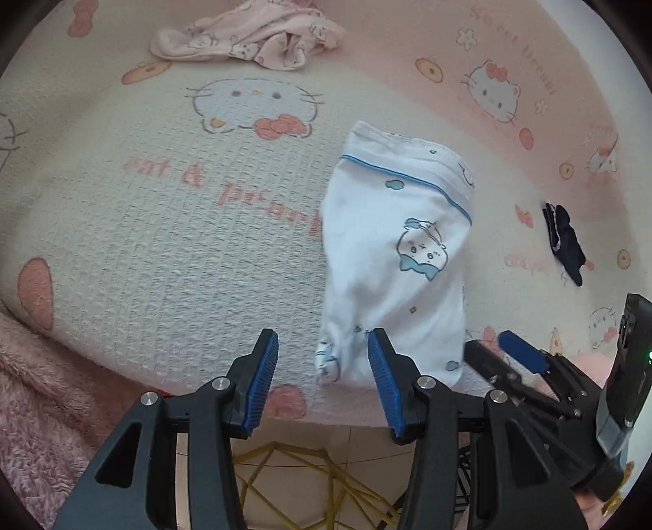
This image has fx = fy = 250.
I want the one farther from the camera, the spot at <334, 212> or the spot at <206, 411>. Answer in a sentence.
The spot at <334, 212> is more distant.
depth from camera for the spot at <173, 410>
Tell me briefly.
Roughly 6.4cm.
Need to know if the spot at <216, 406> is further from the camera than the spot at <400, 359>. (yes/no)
No.
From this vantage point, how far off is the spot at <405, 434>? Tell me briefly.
About 6.3cm.
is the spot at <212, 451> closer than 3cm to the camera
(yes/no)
No.
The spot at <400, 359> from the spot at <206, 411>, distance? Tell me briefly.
approx 7.4cm
